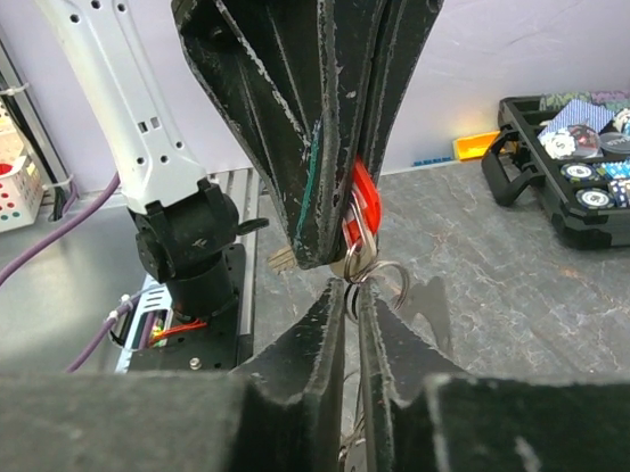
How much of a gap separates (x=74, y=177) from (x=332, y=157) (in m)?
0.75

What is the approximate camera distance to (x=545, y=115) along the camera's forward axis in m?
0.69

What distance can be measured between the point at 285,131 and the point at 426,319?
369 mm

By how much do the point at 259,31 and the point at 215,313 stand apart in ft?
1.33

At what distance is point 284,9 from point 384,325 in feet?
0.28

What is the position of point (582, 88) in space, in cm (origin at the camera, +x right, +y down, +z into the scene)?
(42.5, -23.5, 74.1)

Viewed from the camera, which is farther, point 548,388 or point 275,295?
point 275,295

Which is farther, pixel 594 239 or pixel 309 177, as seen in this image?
pixel 594 239

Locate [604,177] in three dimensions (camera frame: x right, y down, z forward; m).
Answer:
(0.326, -0.065, 0.525)

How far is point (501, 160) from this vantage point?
0.67 m

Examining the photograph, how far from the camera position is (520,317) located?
1.501 feet

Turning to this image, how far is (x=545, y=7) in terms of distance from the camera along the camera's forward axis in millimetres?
668

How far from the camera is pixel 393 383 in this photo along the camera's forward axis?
0.233 ft

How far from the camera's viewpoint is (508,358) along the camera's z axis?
422mm

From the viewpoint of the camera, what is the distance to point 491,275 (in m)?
0.51

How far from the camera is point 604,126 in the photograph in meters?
0.61

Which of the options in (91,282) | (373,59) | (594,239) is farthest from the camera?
(91,282)

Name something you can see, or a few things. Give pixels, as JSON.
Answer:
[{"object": "gold key", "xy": [283, 258]}, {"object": "keyring", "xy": [352, 298]}]
